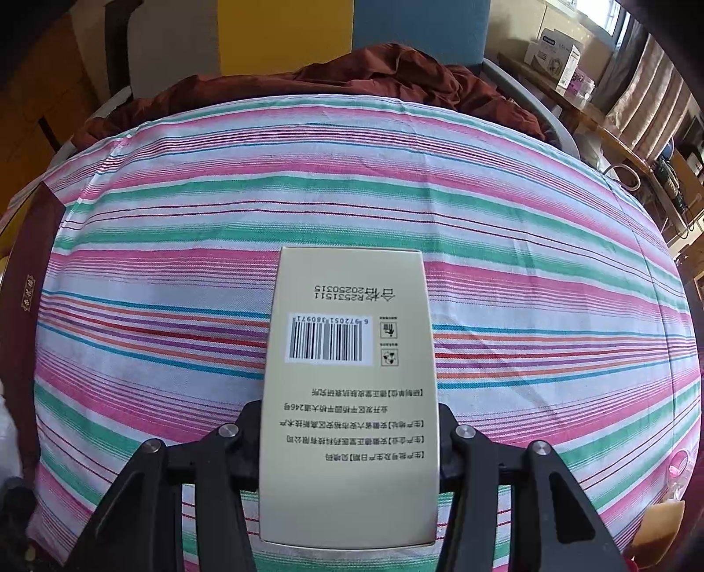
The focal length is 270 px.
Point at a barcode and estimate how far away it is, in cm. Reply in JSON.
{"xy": [319, 338], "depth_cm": 8.0}
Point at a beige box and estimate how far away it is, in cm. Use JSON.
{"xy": [350, 457], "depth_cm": 6.5}
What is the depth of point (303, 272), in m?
0.090
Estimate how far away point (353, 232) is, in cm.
15.6
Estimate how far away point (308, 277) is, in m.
0.089
